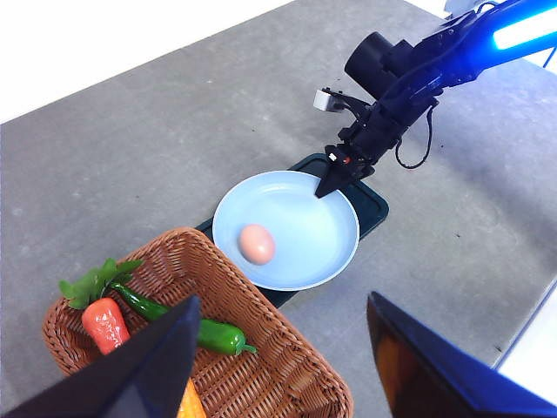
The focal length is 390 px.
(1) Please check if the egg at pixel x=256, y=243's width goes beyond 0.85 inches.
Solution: Yes.
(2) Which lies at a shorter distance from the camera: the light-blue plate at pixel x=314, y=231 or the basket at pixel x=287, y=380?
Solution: basket
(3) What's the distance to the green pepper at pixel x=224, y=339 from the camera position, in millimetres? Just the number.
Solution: 432
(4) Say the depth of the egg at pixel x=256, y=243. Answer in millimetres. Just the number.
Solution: 537
